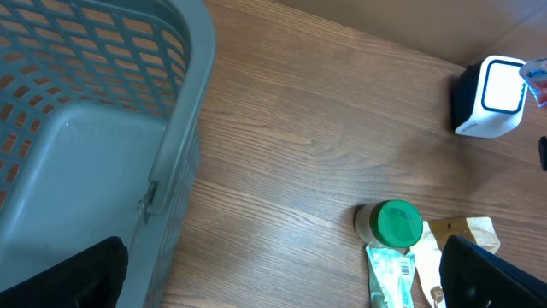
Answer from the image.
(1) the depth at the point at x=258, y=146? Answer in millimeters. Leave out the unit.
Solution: 470
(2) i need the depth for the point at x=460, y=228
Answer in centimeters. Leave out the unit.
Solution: 46
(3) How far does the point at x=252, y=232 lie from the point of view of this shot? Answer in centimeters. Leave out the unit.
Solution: 43
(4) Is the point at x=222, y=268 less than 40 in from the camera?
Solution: yes
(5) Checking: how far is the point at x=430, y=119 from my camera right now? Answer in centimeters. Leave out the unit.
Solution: 52
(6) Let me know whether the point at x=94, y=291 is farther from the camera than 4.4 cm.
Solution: yes
